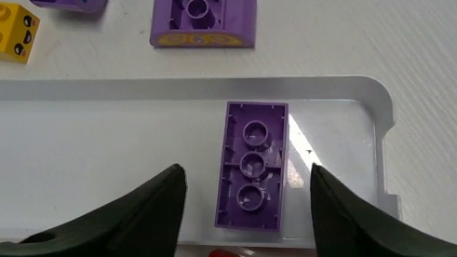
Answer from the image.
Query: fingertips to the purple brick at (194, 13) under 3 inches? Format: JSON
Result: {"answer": false}
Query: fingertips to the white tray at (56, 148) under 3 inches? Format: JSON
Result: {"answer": false}
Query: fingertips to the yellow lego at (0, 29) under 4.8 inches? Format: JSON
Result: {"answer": false}
